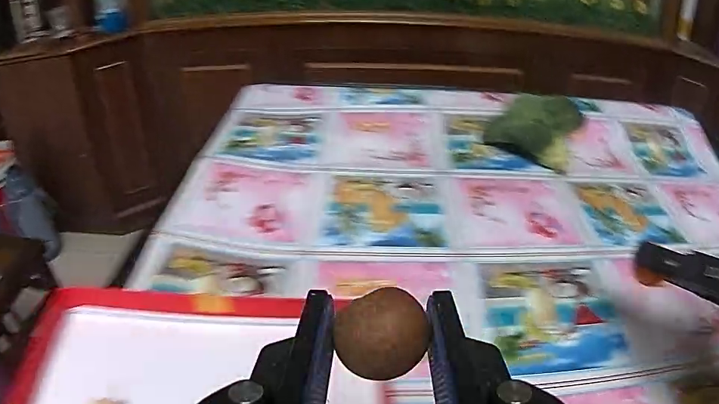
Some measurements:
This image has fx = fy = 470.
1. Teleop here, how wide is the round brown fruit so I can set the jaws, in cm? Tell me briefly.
2.4 cm or so.
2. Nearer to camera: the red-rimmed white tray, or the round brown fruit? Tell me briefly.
the round brown fruit
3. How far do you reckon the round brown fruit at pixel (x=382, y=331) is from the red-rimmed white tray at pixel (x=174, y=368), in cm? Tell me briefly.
approx 26.5 cm
